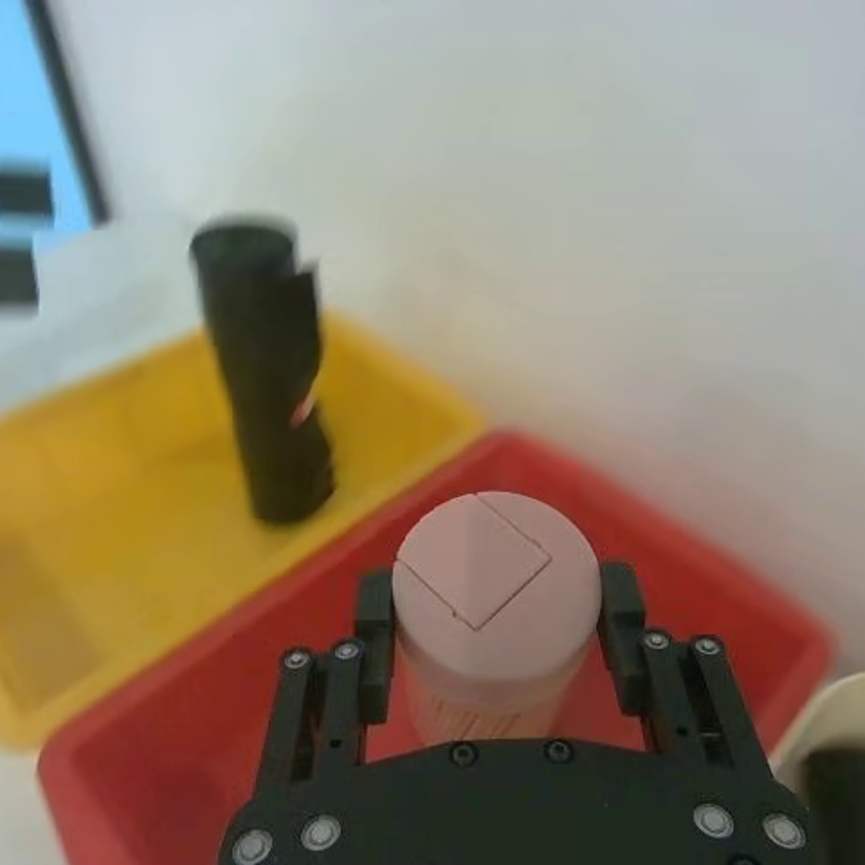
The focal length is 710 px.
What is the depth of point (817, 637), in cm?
28.0
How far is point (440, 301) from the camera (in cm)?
45.5
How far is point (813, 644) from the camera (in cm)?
27.8
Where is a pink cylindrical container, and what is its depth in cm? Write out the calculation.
Pixel: (496, 575)
Edges: (399, 622), (598, 608)
Size in the image = √((598 - 399)² + (622 - 608)²) = 199 px
Real size ≈ 4.4 cm
Distance = focal length · real size / size in the image = 710 · 4.4 / 199 = 15.7 cm
